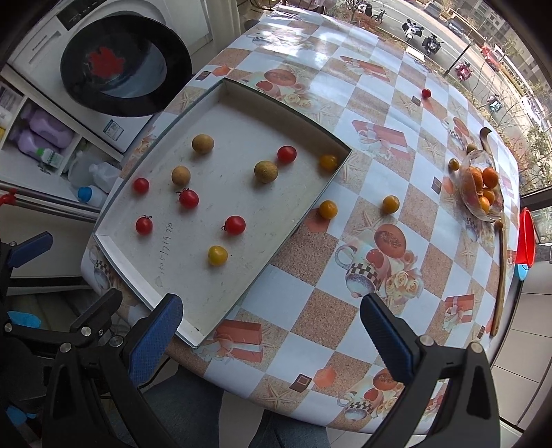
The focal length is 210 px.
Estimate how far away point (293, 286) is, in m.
0.241
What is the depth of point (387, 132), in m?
0.260
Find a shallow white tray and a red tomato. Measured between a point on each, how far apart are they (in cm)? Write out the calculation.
Shallow white tray: at (248, 125), depth ≈ 25.9 cm
Red tomato: at (234, 224), depth ≈ 22.4 cm
Offset across the image ≈ 13.8 cm
Depth offset = 25.9 - 22.4 = 3.5 cm
Straight-line distance = sqrt(offset across the image^2 + depth offset^2) = sqrt(13.8^2 + 3.5^2) = 14.2 cm
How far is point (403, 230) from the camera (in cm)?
24.5
